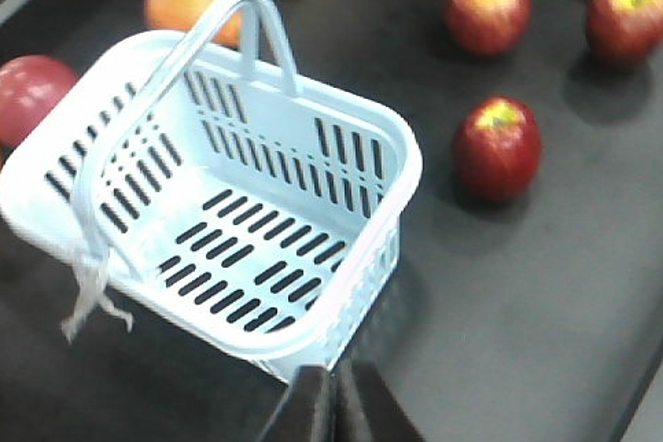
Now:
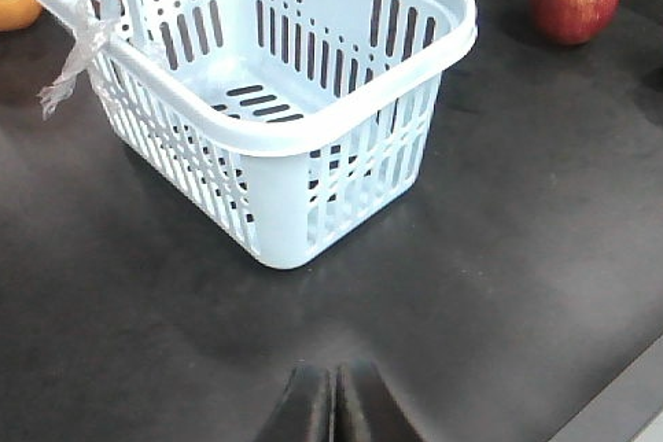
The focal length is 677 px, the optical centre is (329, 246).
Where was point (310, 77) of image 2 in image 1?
[273, 175]
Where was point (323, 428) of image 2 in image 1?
on the gripper
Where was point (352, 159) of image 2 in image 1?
hidden
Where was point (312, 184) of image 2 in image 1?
hidden
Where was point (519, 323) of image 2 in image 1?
[523, 373]
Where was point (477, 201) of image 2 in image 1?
[455, 257]
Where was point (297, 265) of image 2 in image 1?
hidden
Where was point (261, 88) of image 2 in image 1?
[231, 192]
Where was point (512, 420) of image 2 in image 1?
out of view
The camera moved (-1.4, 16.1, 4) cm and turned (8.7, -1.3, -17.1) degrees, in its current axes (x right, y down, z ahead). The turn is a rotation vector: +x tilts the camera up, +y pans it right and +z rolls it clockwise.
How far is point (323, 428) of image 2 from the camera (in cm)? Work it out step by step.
In image 1: it moves with the camera, so can't triangulate
Estimated depth ~ 9.3 cm
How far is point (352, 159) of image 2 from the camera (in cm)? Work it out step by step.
In image 1: hidden, so can't triangulate
Estimated depth ~ 43.3 cm
